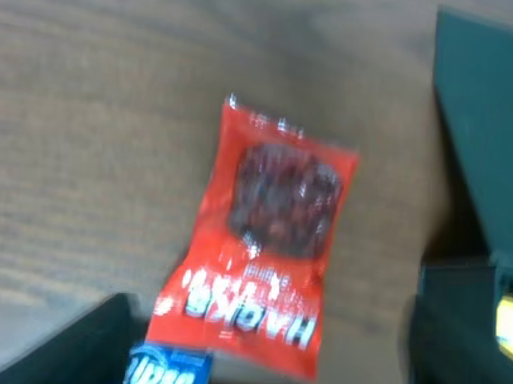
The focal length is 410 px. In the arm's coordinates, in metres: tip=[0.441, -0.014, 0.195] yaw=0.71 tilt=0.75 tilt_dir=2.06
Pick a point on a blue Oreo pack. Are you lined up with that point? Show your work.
Blue Oreo pack: pixel (169, 370)
Going straight down, the gripper lands at: (208, 294)
Gap right in the picture: about -0.021 m
Gap up in the picture: about -0.046 m
Picture right, in the arm's axes = (cos(yaw), sin(yaw)) = (cos(0.71), sin(0.71)) = (0.758, 0.652)
Picture up, in the arm's axes = (-sin(yaw), cos(yaw)) = (-0.652, 0.758)
Move = gap right * picture right + gap up * picture up = -0.021 * (0.758, 0.652) + (-0.046) * (-0.652, 0.758) = (0.014, -0.049) m
Target = tip + move = (0.441, -0.014) + (0.014, -0.049) = (0.455, -0.063) m
Length of the move = sqrt(0.014^2 + (-0.049)^2) = 0.051 m
Lined up (within 0.02 m)? 0.051 >= 0.02, so no
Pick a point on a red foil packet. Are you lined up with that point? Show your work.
Red foil packet: pixel (240, 300)
Going straight down, the gripper lands at: (208, 294)
Gap right in the picture: about 0.021 m
Gap up in the picture: about -0.003 m
Picture right, in the arm's axes = (cos(yaw), sin(yaw)) = (cos(0.71), sin(0.71)) = (0.758, 0.652)
Picture up, in the arm's axes = (-sin(yaw), cos(yaw)) = (-0.652, 0.758)
Move = gap right * picture right + gap up * picture up = 0.021 * (0.758, 0.652) + (-0.003) * (-0.652, 0.758) = (0.018, 0.011) m
Target = tip + move = (0.441, -0.014) + (0.018, 0.011) = (0.459, -0.003) m
Length of the move = sqrt(0.018^2 + 0.011^2) = 0.021 m
Lined up (within 0.02 m)? 0.021 >= 0.02, so no
